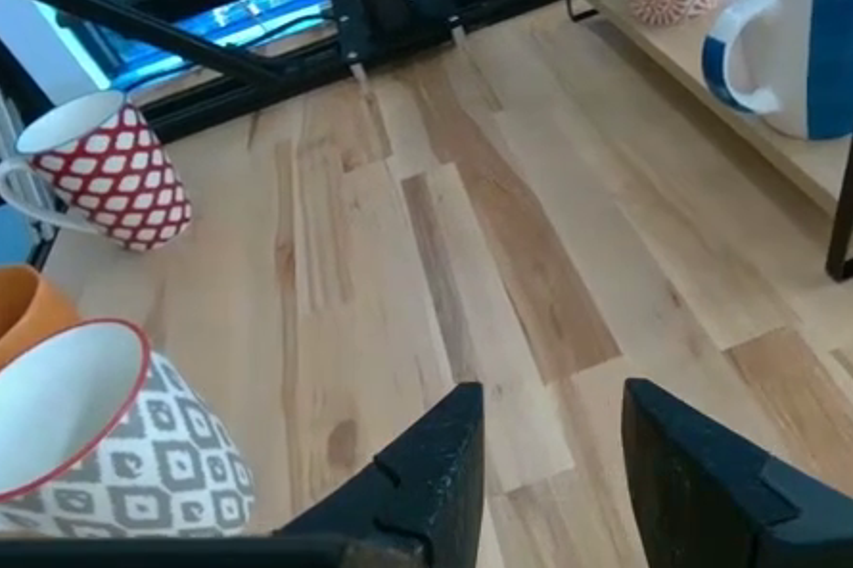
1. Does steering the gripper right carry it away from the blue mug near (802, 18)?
no
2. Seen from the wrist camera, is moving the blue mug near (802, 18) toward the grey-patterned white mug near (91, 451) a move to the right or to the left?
left
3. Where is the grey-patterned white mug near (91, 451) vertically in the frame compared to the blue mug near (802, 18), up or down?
down
